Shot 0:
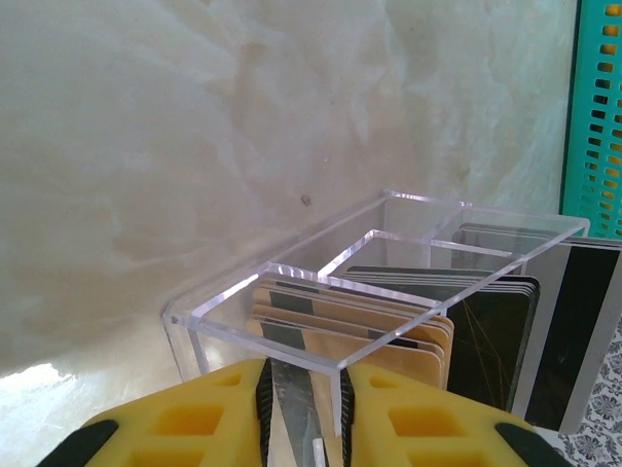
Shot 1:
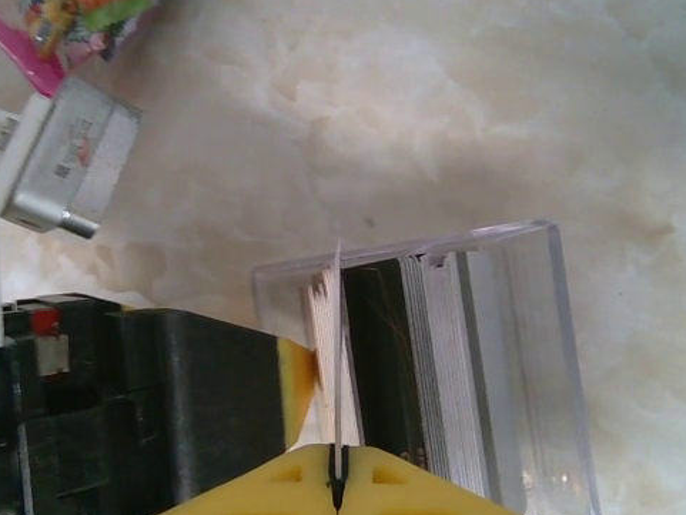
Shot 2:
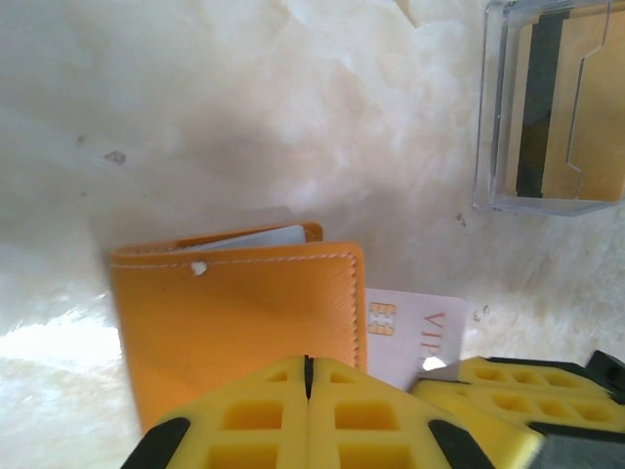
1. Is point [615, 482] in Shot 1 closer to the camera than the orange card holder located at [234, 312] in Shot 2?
Nope
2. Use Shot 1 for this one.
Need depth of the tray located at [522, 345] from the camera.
8 in
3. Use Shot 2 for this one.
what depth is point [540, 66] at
8 in
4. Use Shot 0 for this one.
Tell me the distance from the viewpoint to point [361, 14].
5 in
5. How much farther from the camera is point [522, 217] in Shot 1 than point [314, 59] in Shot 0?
4 in
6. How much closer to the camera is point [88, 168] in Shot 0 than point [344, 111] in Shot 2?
3 in
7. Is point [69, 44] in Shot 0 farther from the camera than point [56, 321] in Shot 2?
Nope
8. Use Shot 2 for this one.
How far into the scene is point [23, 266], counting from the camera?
4 in
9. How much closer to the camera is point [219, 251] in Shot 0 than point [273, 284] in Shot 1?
5 in
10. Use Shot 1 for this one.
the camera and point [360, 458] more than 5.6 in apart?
Nope
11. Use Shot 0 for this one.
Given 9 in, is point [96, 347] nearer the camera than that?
Yep
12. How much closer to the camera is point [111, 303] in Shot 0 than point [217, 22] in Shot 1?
6 in
